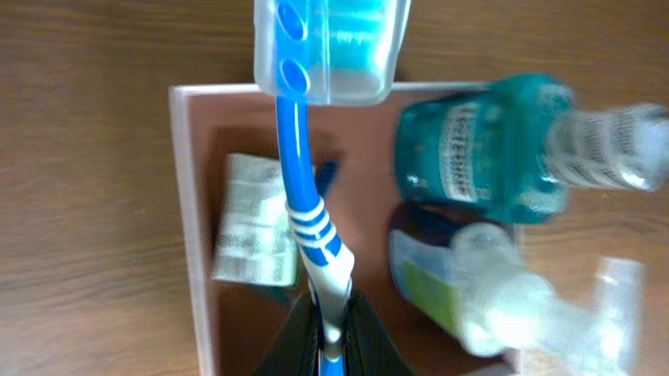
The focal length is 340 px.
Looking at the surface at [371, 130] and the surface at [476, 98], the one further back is the surface at [371, 130].
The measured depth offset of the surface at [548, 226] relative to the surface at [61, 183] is 120 millimeters.
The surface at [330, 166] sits 269 millimeters from the camera.
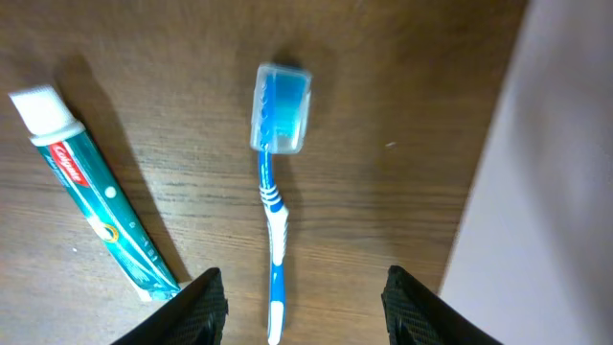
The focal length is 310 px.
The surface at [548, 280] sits 176 millimeters from the camera.
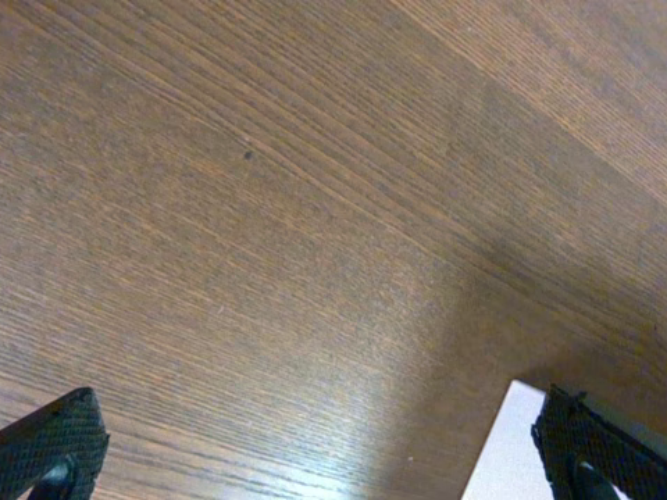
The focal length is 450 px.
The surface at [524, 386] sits 281 millimeters from the camera.
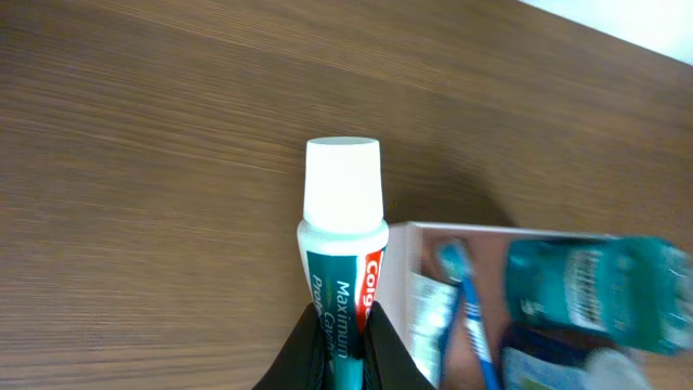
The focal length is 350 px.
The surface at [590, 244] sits 275 millimeters from the camera.
